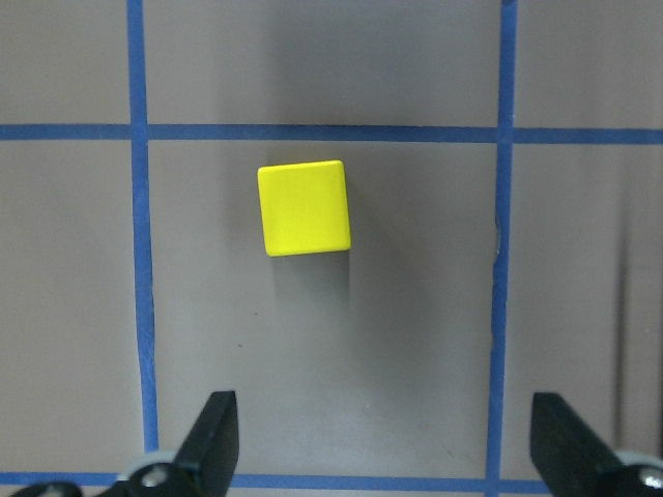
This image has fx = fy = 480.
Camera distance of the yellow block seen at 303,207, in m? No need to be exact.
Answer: 0.27 m
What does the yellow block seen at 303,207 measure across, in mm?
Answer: 49 mm
